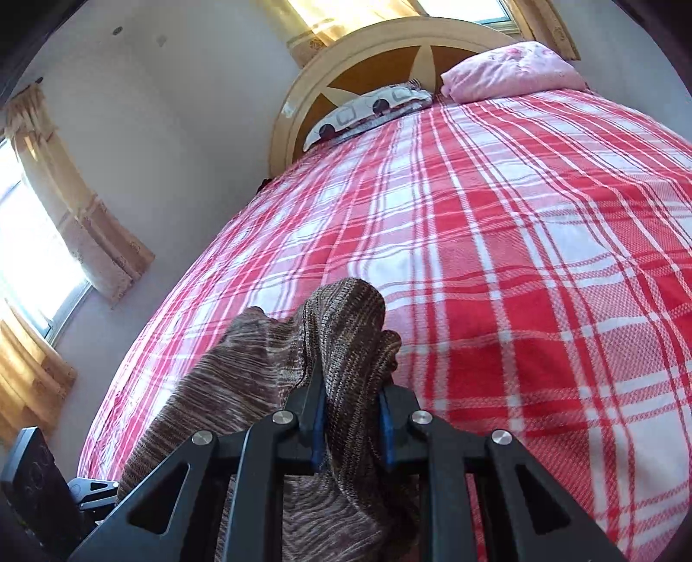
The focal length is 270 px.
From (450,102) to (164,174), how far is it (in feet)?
5.908

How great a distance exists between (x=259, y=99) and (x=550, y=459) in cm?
194.4

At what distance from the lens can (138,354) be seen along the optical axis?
1.678 feet

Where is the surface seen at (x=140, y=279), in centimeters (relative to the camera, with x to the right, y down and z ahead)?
(-124.1, -10.9, 123.1)

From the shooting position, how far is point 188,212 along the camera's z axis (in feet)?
5.142

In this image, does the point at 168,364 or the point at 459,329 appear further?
the point at 168,364

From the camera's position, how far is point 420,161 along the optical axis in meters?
0.410

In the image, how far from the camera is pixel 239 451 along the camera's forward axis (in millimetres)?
67

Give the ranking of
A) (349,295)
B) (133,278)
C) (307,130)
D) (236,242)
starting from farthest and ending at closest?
(307,130)
(133,278)
(236,242)
(349,295)

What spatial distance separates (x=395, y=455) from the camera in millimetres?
67

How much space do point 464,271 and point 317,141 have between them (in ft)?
3.856

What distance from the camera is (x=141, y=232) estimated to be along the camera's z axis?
4.096 feet

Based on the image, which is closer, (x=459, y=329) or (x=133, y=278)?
(x=459, y=329)

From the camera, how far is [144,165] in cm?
124.7

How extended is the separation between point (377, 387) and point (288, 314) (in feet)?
0.609

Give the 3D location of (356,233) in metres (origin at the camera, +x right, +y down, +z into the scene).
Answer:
(0.010, -0.081, 0.328)

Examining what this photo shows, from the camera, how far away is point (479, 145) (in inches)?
13.77
